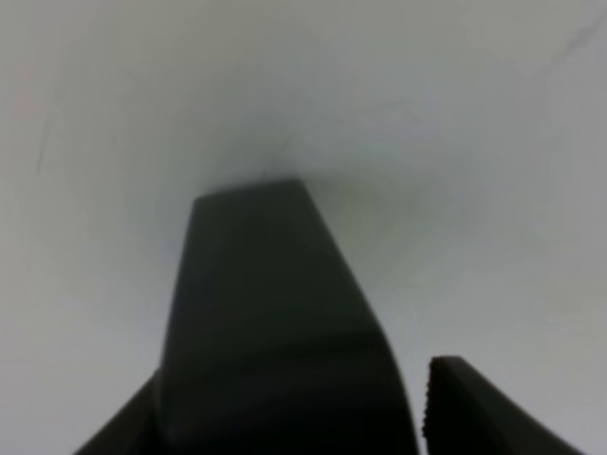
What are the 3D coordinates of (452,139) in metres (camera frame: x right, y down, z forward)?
(0.044, -0.025, 0.173)

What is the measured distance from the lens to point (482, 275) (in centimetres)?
19.1

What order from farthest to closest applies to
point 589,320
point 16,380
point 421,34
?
point 589,320 → point 16,380 → point 421,34

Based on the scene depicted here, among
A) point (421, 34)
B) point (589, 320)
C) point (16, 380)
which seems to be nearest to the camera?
point (421, 34)

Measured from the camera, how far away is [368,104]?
16.6 centimetres

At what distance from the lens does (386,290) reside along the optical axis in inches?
7.40

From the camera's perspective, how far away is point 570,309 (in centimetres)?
20.0

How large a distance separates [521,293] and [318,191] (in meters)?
0.079

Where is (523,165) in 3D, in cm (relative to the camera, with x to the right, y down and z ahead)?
(6.7, -1.8, 17.8)

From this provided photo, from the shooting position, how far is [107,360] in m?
0.184

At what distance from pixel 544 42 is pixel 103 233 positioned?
0.453ft

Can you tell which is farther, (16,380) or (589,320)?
(589,320)

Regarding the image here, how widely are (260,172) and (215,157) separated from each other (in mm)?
13

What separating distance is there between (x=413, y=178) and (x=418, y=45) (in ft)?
0.127

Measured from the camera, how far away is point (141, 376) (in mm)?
188

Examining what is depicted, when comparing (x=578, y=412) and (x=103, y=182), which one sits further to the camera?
(x=578, y=412)

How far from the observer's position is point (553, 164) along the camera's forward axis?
18.0 cm

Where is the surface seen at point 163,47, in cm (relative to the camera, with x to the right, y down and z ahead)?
(-3.7, -4.7, 15.3)

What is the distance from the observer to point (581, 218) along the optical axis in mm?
188

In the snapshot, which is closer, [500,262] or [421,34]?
[421,34]

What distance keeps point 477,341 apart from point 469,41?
0.100 meters

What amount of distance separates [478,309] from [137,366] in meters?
0.113

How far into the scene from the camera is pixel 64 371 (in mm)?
183
